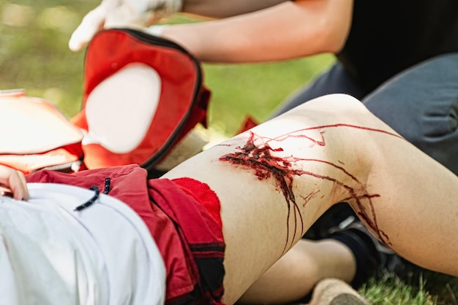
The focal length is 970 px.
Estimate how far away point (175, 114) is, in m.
1.795
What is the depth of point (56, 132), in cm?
166.8
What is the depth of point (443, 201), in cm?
150.3
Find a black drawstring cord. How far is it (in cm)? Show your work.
Position in the image: (95, 195)
Edges: (75, 211), (110, 181)
Size in pixels = sqrt((110 - 75)^2 + (211 - 181)^2) = 46 px
Real size ≈ 6.3 cm
Depth = focal length * real size / size in pixels = 970 * 6.3 / 46 = 132.8 cm
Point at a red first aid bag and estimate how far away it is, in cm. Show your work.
Position in the image: (138, 99)
Edges: (112, 165), (160, 38)
Size in pixels = sqrt((160 - 112)^2 + (165 - 38)^2) = 136 px
Real size ≈ 25.7 cm
Depth = focal length * real size / size in pixels = 970 * 25.7 / 136 = 183.3 cm
